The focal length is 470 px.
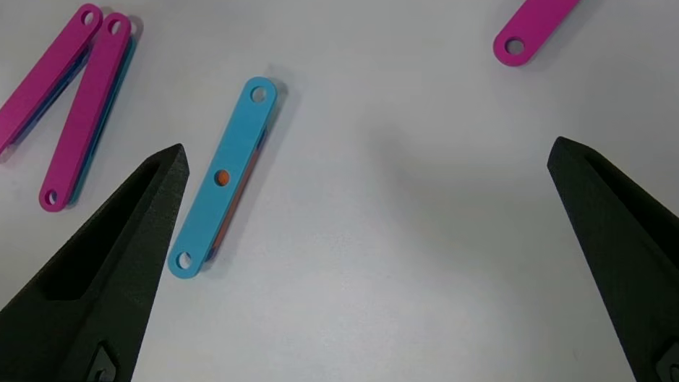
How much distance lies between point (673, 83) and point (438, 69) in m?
0.109

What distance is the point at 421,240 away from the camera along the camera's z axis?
24.1 cm

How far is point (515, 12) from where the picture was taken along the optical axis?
0.240 metres

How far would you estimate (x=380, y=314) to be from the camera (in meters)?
0.243

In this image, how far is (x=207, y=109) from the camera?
0.904 feet

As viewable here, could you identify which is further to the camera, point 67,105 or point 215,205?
point 67,105

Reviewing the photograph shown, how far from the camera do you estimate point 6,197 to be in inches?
12.05

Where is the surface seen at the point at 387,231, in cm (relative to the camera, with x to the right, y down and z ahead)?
(2.5, 2.1, 24.6)

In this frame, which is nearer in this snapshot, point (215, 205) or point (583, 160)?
point (583, 160)

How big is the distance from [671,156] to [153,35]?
0.953 feet

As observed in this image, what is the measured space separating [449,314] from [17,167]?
0.287 meters

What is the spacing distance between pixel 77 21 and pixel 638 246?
0.320 meters

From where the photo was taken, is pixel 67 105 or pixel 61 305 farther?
pixel 67 105

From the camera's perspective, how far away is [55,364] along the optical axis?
0.065m

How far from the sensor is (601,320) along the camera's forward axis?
0.723 feet

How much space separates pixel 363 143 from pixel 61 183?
0.186 metres

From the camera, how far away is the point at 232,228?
0.266 meters

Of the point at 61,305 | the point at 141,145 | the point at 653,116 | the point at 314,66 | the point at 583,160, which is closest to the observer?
the point at 61,305

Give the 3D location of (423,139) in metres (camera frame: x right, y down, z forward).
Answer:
(0.043, -0.027, 0.245)

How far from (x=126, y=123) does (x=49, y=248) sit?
94mm

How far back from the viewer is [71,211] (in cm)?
29.3

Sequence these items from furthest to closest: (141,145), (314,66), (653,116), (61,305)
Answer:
(141,145), (314,66), (653,116), (61,305)

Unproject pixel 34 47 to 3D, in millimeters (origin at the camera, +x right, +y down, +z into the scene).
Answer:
(-206, -97, 310)
